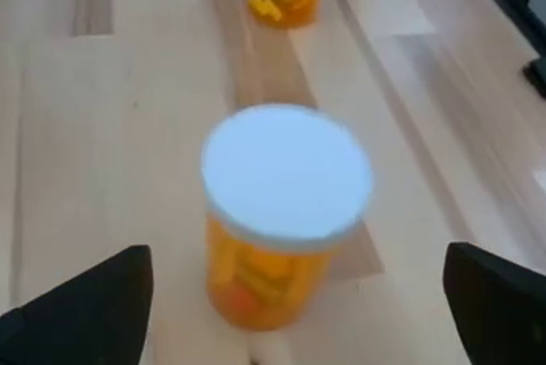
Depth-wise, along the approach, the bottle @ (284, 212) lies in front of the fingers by 0.8 in.
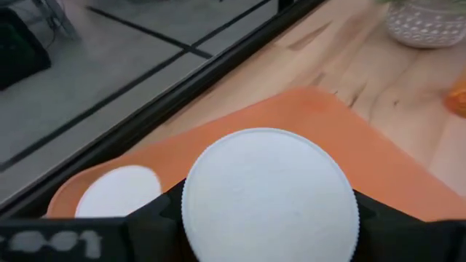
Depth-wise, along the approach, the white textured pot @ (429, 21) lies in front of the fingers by 7.6 in.
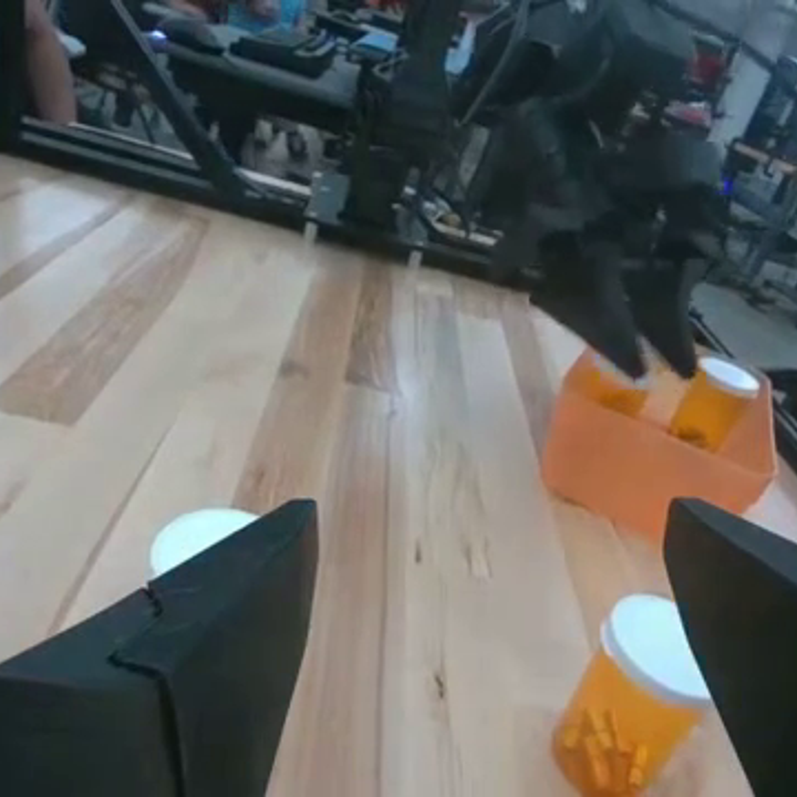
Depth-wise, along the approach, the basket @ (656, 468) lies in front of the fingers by 10.8 in.
